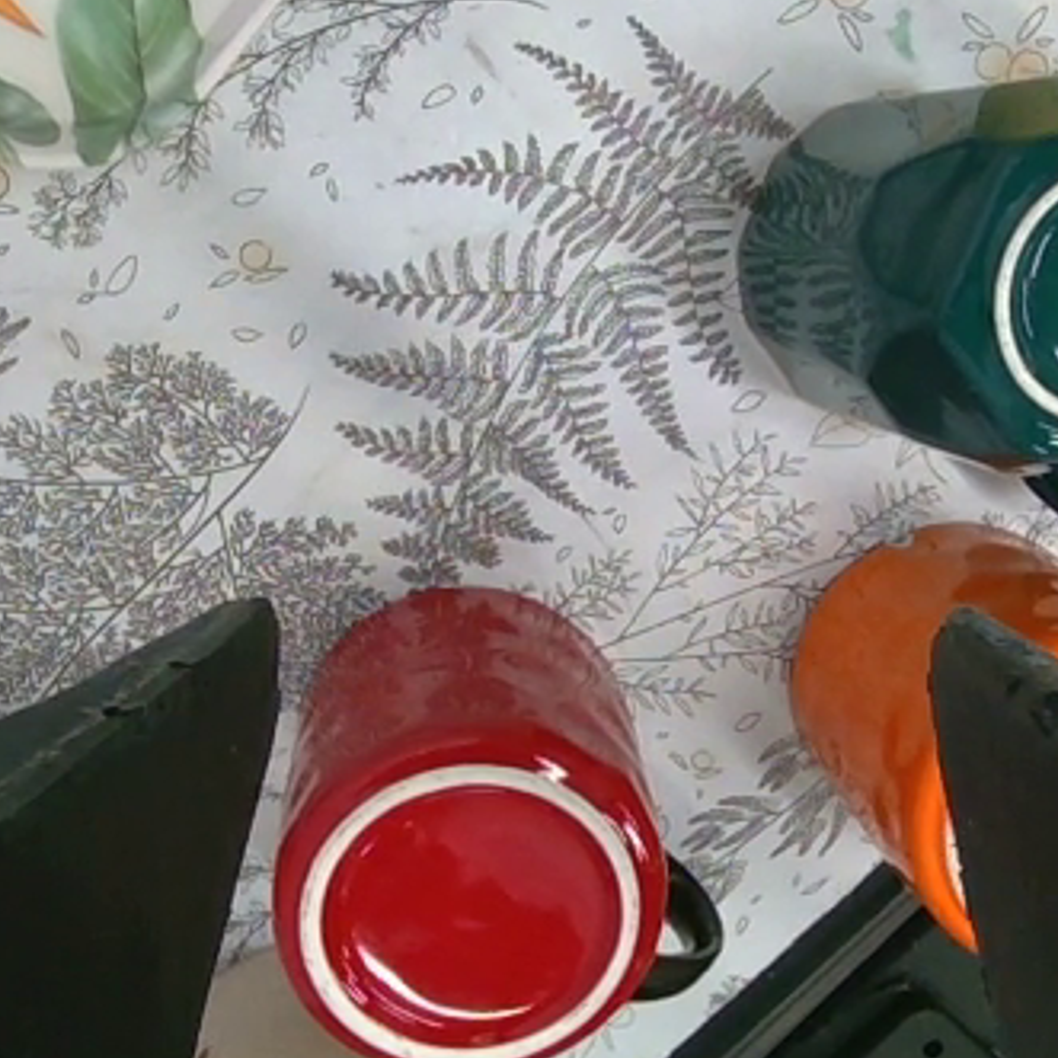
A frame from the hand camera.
1. Swiping on a touchscreen showing this image from the red mug at (484,890) straight over to the orange mug at (867,644), would the swipe go left or right?
right
2. Of the two upright gridlines in a rule-of-thirds overlay, which one, left or right, is more distant from the orange mug at (867,644)?
left
3. If this photo were flipped left-to-right, would the green mug at (1014,276) be to the right or left of the red mug at (484,890)?
left
4. If the camera may only move in a straight line, which of the orange mug at (867,644) or the green mug at (1014,276) is the longer trip to bump?
the orange mug
5. If this photo were printed as a transparency, would the green mug at (1014,276) appear on the left or right when viewed face-down?
left
